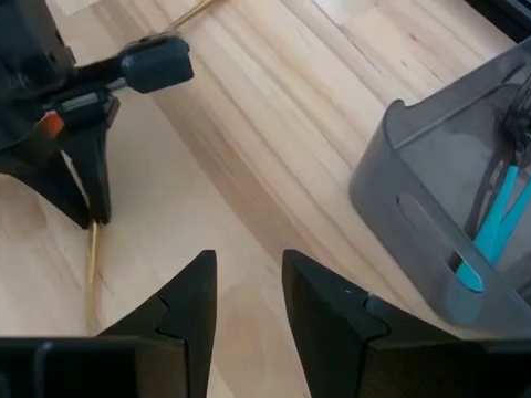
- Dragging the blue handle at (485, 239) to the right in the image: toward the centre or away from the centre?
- away from the centre
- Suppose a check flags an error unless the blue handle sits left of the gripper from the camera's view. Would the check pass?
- no
